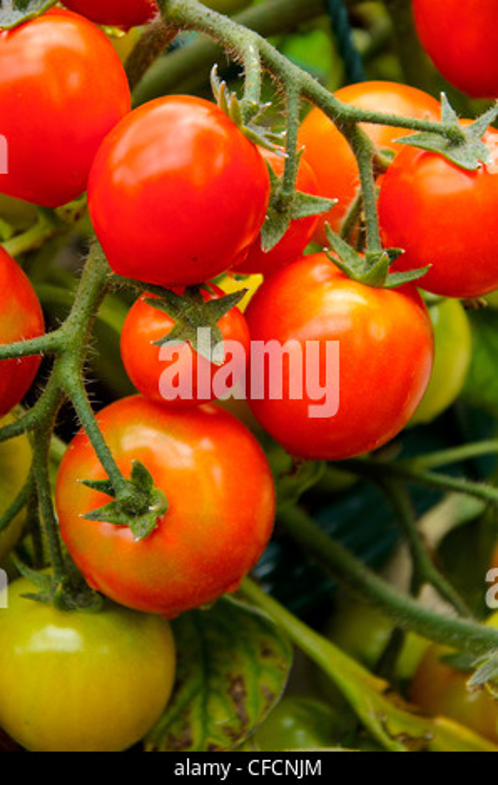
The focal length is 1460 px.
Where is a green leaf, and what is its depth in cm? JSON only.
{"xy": [223, 678], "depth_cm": 26.6}
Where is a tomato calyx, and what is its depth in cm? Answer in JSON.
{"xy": [370, 264], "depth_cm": 20.7}
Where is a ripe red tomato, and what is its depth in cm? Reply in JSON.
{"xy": [193, 516], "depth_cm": 20.8}
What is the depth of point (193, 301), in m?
0.20
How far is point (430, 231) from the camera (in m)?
0.21
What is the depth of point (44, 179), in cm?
20.3
